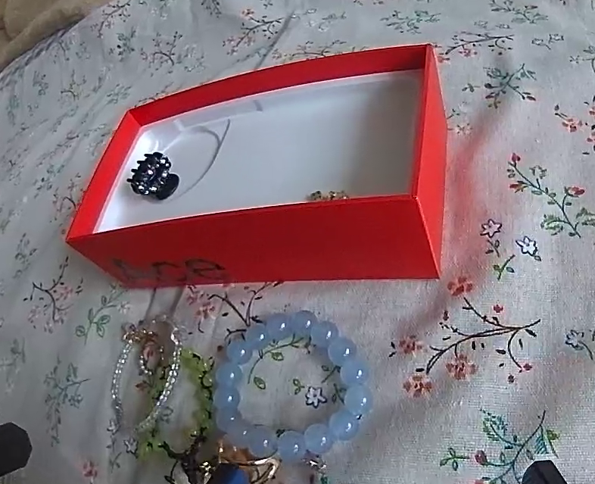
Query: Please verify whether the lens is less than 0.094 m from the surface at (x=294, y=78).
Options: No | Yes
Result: No
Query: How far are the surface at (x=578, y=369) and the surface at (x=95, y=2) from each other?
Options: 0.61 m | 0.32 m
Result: 0.61 m
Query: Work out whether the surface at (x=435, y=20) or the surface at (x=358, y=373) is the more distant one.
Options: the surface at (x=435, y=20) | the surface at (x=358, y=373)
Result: the surface at (x=435, y=20)
